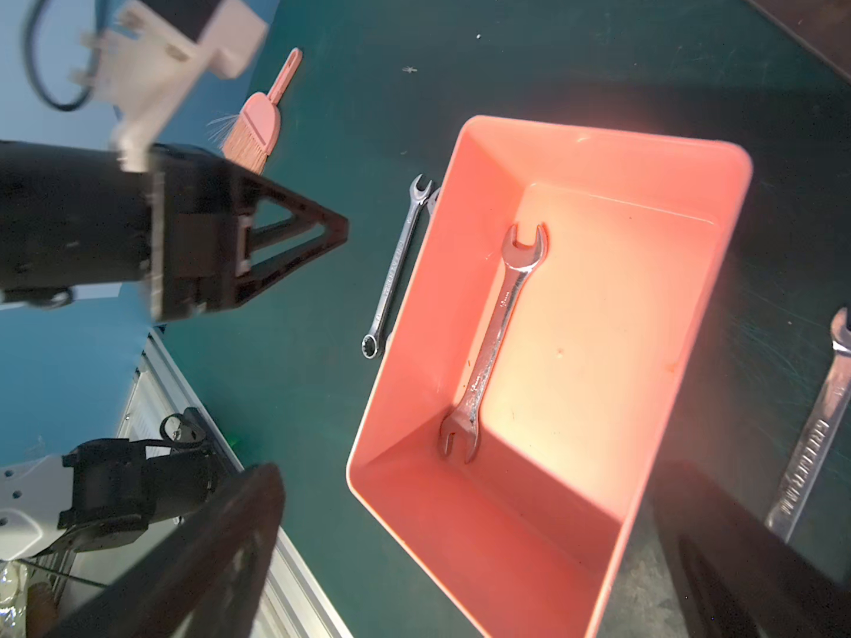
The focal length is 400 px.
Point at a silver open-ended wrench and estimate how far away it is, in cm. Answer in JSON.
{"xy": [372, 342], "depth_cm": 37.4}
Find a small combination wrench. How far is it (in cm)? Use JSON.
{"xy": [522, 256], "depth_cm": 29.7}
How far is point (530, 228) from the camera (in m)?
0.305
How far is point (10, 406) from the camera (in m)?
0.568
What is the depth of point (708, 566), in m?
0.079
